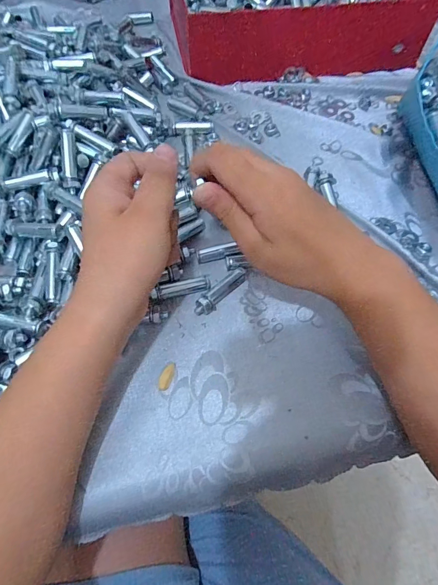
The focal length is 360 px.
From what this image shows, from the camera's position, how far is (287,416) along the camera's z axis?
0.26 metres

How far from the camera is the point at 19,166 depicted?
32.7cm

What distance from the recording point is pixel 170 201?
218 millimetres

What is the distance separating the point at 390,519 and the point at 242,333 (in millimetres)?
903

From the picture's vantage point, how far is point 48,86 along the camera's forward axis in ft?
1.19

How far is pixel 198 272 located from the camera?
30.7 cm

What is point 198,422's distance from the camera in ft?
0.83

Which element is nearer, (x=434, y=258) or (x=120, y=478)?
(x=120, y=478)

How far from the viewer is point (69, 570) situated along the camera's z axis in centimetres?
31.3

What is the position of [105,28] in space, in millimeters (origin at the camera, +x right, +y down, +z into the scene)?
(-145, -337, 454)

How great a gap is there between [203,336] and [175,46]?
1.326ft

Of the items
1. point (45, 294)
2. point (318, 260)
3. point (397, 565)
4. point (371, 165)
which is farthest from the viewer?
point (397, 565)

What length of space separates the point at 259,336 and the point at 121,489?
0.478 feet

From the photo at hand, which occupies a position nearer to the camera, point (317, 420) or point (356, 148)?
point (317, 420)

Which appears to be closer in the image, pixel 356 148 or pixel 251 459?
pixel 251 459

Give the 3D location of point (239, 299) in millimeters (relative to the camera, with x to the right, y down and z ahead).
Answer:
(18, 6, 300)

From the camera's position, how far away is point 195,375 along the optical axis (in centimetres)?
26.9

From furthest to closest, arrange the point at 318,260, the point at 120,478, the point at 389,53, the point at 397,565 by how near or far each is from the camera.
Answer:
the point at 397,565
the point at 389,53
the point at 120,478
the point at 318,260

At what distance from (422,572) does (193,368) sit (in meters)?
0.96

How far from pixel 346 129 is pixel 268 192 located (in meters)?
0.26

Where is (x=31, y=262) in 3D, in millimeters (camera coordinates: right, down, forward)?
(-158, -25, 299)

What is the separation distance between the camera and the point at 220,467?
24.4 centimetres

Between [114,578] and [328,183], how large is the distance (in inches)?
16.17
